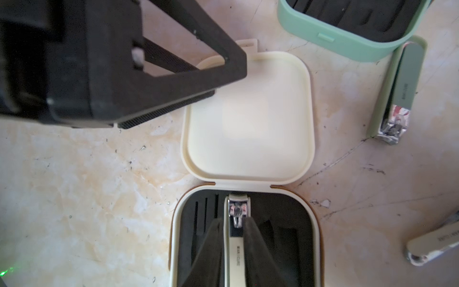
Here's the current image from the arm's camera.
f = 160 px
Operator: As a shutter curtain closes across the frame starting from the left, which is hidden last, the cream-handled nail clipper seen at x=236, y=248 or the green-handled clipper seen at x=402, y=94?
[A] the green-handled clipper
[B] the cream-handled nail clipper
Robot: A
Operator: If the camera had to face away from the green-handled clipper seen at x=402, y=94, which way would it rotate, left or right?
[A] left
[B] right
Robot: A
